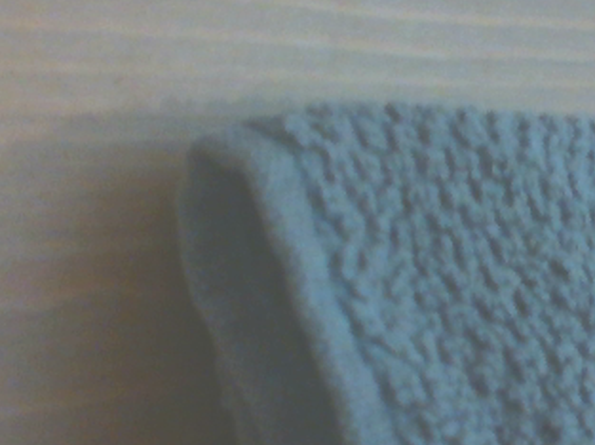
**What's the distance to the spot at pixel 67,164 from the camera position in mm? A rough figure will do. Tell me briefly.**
It's roughly 132 mm from the lens.

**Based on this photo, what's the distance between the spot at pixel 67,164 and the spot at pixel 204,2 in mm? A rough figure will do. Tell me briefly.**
roughly 29 mm

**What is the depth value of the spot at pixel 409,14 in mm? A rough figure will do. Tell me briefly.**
169 mm.

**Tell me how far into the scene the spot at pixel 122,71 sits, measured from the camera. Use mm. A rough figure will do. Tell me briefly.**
The spot at pixel 122,71 sits about 138 mm away.

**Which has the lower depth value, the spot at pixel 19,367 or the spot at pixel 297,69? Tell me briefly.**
I'd say the spot at pixel 19,367.

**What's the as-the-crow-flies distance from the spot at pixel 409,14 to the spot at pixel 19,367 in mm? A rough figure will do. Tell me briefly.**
~78 mm

